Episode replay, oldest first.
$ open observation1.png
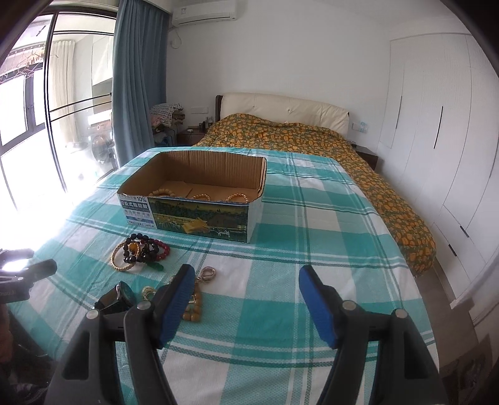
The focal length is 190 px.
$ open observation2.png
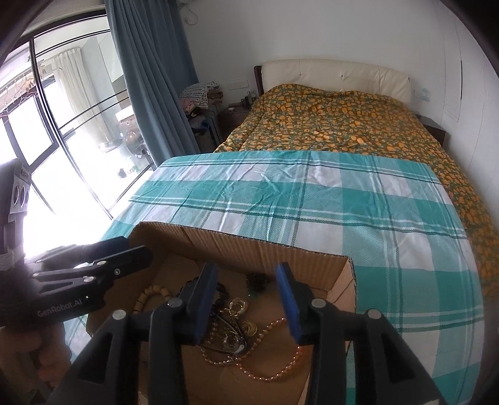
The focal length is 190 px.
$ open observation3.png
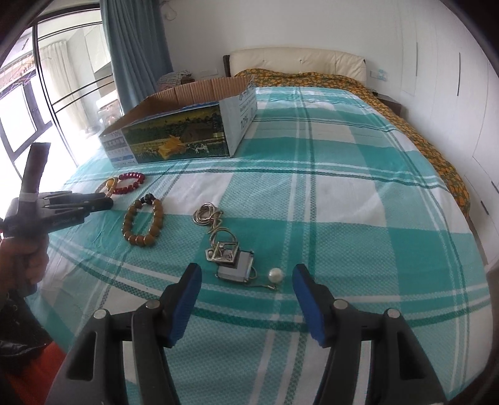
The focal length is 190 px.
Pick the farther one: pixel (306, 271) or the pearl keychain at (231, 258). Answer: The pearl keychain at (231, 258).
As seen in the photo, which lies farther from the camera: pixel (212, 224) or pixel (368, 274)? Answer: I think pixel (212, 224).
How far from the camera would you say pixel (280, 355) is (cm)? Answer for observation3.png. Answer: Roughly 9.9 cm.
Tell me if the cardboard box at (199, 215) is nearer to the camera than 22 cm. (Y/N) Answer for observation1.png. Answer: N
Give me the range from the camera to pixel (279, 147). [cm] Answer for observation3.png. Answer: It's 26.8 cm away.
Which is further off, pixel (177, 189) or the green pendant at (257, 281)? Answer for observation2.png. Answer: pixel (177, 189)
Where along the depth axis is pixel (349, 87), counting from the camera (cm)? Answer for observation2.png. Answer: Somewhere near 137.7 cm.
